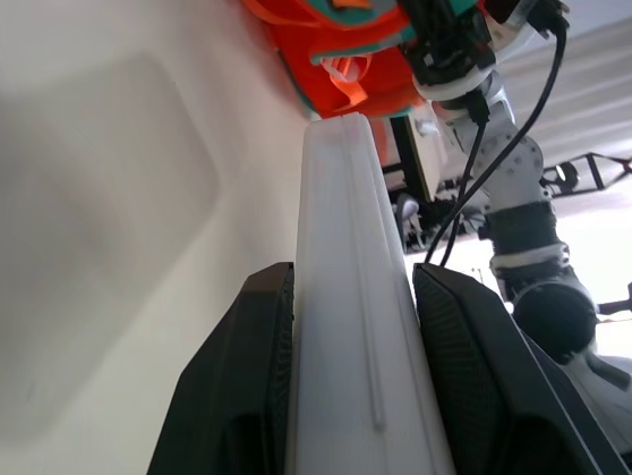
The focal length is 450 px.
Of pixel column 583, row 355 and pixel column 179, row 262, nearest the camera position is pixel column 179, row 262.
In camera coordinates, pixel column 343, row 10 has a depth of 32 centimetres.
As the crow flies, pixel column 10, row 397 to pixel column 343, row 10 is 30 centimetres.
